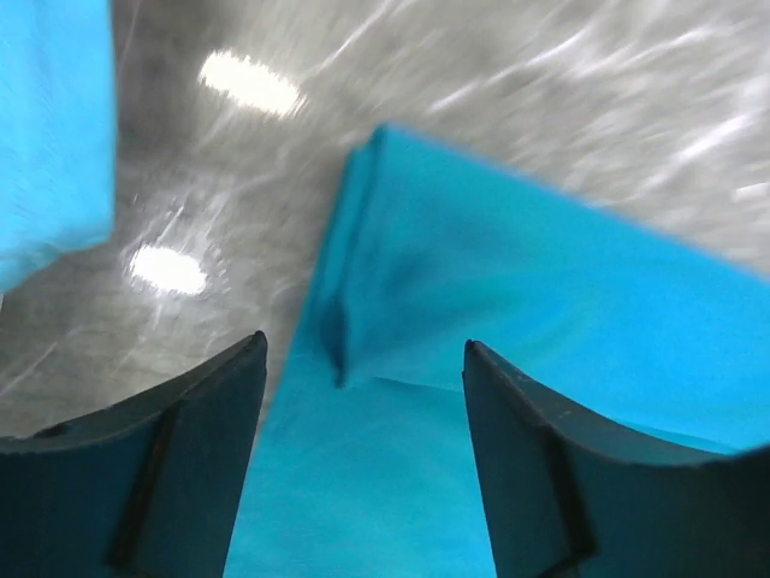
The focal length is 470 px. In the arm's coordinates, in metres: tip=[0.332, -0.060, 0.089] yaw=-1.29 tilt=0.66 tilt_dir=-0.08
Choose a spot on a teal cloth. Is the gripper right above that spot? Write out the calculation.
Teal cloth: at (450, 249)
Spot straight below the gripper: (328, 284)
Error right in the image ≈ 0.059 m
Error up in the image ≈ 0.015 m
Image right, in the arm's axes = (cos(yaw), sin(yaw)) = (cos(-1.29), sin(-1.29)) = (0.277, -0.961)
Image up, in the arm's axes = (-sin(yaw), cos(yaw)) = (0.961, 0.277)
Move = error right · image right + error up · image up = 0.059 · (0.277, -0.961) + 0.015 · (0.961, 0.277) = (0.031, -0.053) m
Target = tip + move = (0.332, -0.060) + (0.031, -0.053) = (0.363, -0.113) m
Distance to move = √(0.031² + (-0.053)²) = 0.061 m
Lined up (within 0.02 m)? 0.061 ≥ 0.02, so no
